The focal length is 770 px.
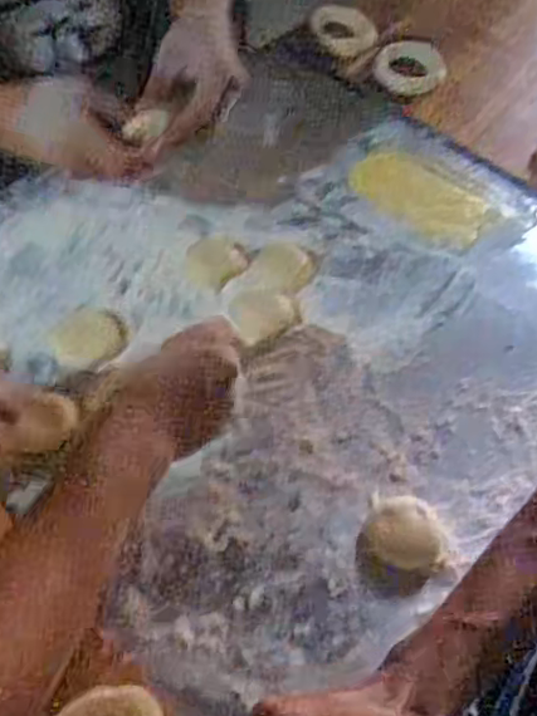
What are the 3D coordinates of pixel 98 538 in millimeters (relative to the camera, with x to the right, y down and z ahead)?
(-127, 136, 582)

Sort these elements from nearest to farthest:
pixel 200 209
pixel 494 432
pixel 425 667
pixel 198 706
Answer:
pixel 425 667 → pixel 198 706 → pixel 494 432 → pixel 200 209

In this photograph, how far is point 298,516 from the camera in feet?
1.96

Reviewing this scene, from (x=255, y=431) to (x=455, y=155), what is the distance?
1.387 feet

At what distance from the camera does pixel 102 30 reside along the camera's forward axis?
704mm

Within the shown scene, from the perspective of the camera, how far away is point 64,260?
0.74 m

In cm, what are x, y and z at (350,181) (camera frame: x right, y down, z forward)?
(8.7, -18.5, 80.9)

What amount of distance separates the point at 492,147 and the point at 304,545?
20.71 inches

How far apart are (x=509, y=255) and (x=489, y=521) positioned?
0.29 meters

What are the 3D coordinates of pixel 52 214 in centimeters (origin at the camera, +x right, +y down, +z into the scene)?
(-21.2, -14.2, 77.2)

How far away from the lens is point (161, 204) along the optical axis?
77.2 cm

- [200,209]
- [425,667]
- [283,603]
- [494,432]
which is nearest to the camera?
[425,667]

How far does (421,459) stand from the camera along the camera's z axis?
0.63 m

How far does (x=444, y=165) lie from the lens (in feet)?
2.75

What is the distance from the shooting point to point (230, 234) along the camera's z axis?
0.76m

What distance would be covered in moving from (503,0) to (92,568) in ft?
3.31

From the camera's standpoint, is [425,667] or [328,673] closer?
[425,667]

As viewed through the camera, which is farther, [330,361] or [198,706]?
[330,361]

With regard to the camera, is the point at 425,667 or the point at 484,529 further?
the point at 484,529

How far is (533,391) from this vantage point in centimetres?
67.1

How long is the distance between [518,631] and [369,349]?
0.33 meters

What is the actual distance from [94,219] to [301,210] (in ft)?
0.67

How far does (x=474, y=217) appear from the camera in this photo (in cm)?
78.3
